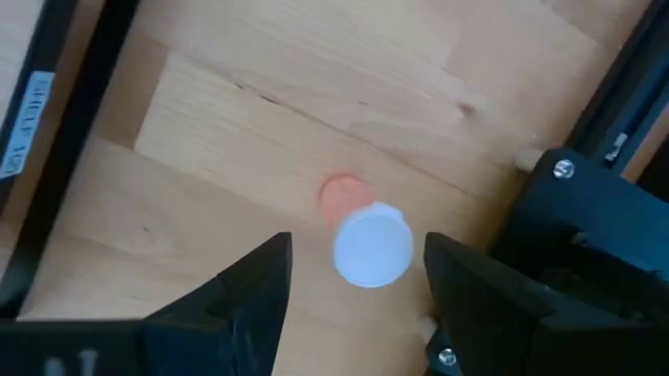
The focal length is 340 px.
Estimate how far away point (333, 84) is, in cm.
15.4
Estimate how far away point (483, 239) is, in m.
0.19
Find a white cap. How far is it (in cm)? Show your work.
Location: (374, 236)
Edges: (373, 204), (373, 287)
Span in the image = 287 − 204 = 83 px
Real span ≈ 2.8 cm
Distance = focal length × real span / span in the image = 340 × 2.8 / 83 = 11.5 cm
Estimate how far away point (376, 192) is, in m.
0.17
